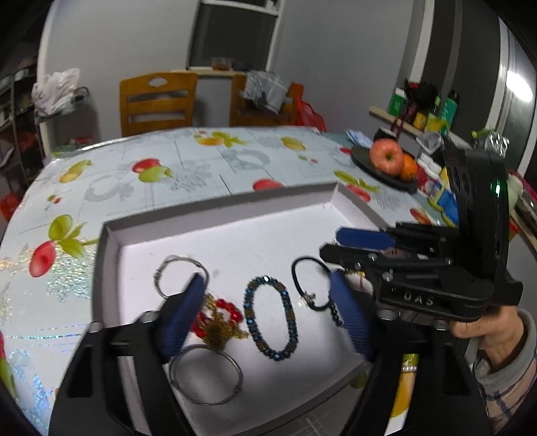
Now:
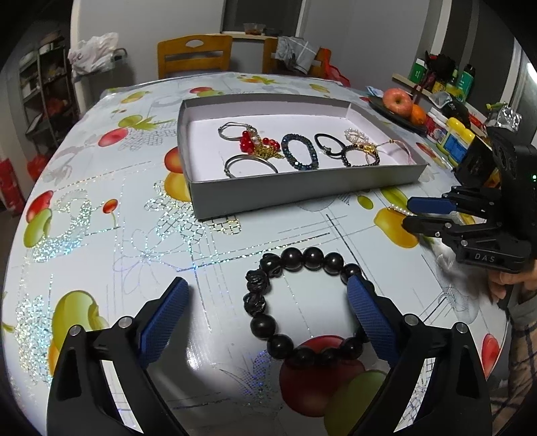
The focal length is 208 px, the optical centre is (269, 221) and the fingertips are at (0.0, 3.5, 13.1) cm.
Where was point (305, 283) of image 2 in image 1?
out of view
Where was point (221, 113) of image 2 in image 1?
[161, 232]
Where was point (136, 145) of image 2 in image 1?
[63, 290]
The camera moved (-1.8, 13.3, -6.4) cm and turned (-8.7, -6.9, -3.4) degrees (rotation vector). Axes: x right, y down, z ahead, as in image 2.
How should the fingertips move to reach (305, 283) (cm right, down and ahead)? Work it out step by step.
Match in image 1: out of view, so can't triangulate
Depth ≈ 13.3 cm
Right of the camera ≈ 2.4 cm
Down from the camera ≈ 4.1 cm
Offset = (right, down, depth) - fingertips = (2.4, 4.1, 13.3) - (0.0, 3.5, 13.1) = (2.4, 0.6, 0.2) cm
If I closed now, would that point be between the fingertips? maybe
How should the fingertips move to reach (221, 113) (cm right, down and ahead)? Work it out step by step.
Match in image 1: (161, 232)
Lens distortion: too large to triangulate
Depth ≈ 26.4 cm
Right of the camera ≈ -6.8 cm
Down from the camera ≈ -15.7 cm
Offset = (right, down, depth) - fingertips = (-6.8, -15.7, 26.4) - (0.0, 3.5, 13.1) = (-6.8, -19.2, 13.3) cm
If I closed now, would that point be between the fingertips? no
